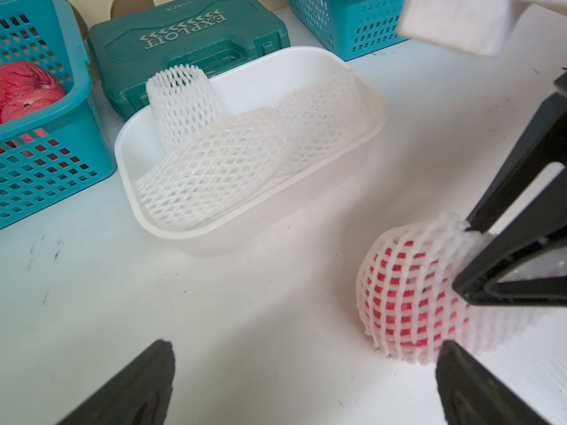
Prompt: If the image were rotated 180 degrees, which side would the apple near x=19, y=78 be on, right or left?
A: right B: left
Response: A: right

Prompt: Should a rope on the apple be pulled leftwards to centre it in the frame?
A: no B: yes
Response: A: no

